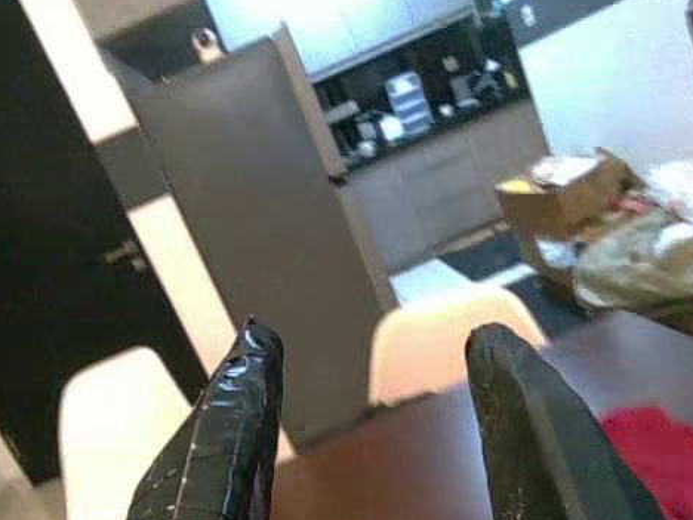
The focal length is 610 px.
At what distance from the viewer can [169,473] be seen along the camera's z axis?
69 mm

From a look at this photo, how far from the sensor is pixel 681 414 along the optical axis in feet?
1.516

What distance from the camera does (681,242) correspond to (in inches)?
54.99

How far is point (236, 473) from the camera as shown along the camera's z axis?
0.226 feet

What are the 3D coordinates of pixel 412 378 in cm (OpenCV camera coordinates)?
(8.8, 16.2, 82.6)

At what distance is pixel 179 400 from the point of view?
1.117 meters

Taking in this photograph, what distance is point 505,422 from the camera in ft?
0.283

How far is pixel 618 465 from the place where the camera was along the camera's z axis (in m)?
0.073

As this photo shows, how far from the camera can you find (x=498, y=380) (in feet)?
0.297

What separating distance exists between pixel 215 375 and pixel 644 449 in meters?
0.401

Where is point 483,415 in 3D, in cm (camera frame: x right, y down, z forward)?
(2.2, 2.5, 9.7)

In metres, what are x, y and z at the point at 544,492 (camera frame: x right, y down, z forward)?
(0.023, 0.028, 0.071)

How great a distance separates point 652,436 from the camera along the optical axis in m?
0.419
